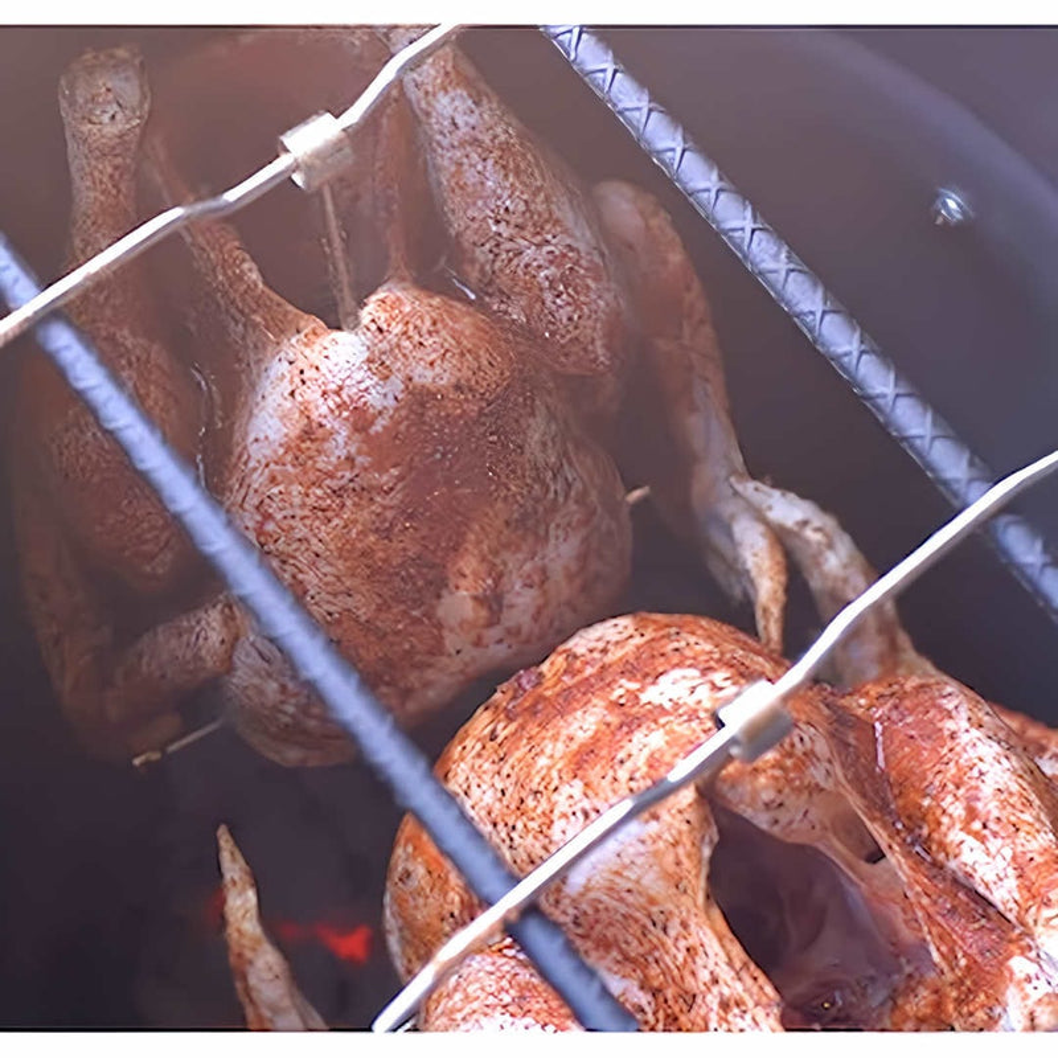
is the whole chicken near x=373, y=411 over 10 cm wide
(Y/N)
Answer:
Y
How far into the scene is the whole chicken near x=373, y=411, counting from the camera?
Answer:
approx. 65.8 cm
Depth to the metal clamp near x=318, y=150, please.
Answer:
approx. 62.8 cm
